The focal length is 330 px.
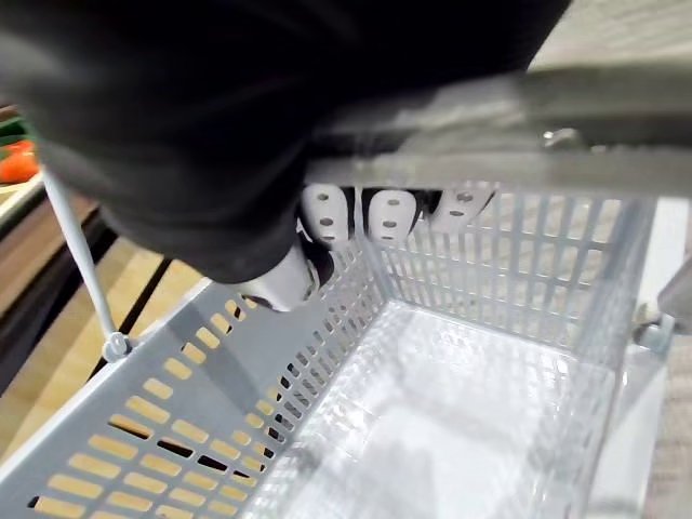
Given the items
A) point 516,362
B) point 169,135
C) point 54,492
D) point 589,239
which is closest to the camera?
point 169,135

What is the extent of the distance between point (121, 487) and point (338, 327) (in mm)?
201

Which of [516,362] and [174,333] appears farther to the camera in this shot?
[516,362]

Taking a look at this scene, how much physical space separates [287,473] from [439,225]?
0.28 m

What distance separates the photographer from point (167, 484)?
206 millimetres

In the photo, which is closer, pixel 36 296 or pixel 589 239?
pixel 589 239

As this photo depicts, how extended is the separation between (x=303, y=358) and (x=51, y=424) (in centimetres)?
17.8

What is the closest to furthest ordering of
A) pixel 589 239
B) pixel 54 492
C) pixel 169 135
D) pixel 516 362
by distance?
pixel 169 135 < pixel 54 492 < pixel 589 239 < pixel 516 362

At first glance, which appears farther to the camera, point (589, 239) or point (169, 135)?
point (589, 239)

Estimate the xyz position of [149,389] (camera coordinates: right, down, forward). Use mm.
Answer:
(-112, 70, 194)

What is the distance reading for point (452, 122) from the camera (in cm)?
5.1

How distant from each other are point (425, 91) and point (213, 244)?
48 mm

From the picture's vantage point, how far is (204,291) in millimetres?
200

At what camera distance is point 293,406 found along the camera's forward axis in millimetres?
296

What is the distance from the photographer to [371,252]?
335 millimetres

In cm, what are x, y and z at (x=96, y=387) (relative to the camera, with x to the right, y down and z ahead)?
(-12.0, 5.8, 16.1)

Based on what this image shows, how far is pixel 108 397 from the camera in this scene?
164 mm

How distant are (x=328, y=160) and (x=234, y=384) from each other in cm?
21.1

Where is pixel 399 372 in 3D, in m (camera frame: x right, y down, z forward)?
(0.061, 0.100, 0.325)

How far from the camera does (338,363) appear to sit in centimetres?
33.5

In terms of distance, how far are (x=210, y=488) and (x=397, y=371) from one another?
0.19 metres

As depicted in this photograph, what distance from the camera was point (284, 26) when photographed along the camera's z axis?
0.04 metres

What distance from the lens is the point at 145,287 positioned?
556 millimetres
